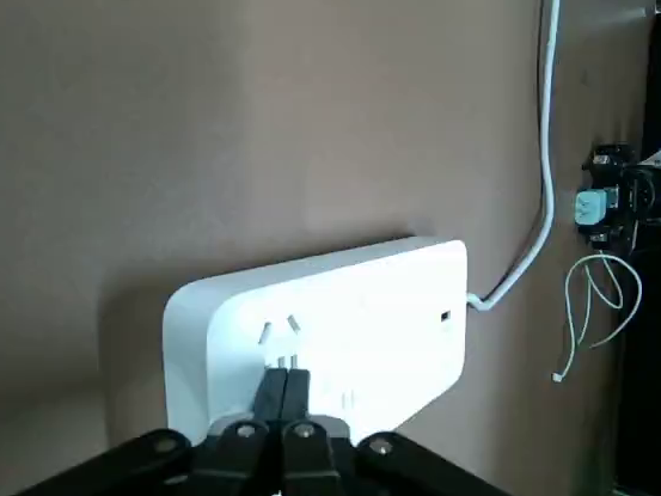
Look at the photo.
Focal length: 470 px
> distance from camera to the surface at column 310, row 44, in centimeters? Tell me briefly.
I'd estimate 20.1 centimetres.
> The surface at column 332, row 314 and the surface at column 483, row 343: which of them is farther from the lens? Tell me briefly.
The surface at column 483, row 343 is farther.
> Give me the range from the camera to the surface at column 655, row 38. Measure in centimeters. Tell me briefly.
101.6 centimetres.
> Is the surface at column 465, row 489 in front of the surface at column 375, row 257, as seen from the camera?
Yes.
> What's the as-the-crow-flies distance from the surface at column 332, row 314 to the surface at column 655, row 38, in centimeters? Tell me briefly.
My estimate is 118.9 centimetres.
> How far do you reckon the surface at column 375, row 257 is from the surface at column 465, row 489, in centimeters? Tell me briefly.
Around 13.0 centimetres, point to point.
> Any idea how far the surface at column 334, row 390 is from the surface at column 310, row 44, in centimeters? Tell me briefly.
I'd say 14.7 centimetres.
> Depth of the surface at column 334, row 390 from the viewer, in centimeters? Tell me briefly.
Looks like 18.9 centimetres.
